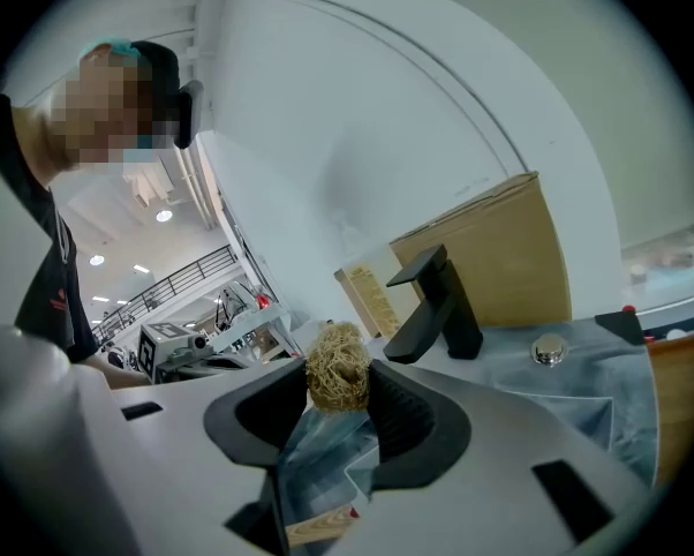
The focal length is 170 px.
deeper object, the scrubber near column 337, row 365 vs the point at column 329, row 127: the point at column 329, row 127
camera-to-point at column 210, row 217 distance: 5.699 m
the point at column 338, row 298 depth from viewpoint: 0.781 m
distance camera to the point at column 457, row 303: 0.208 m
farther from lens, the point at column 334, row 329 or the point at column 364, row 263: the point at column 364, row 263
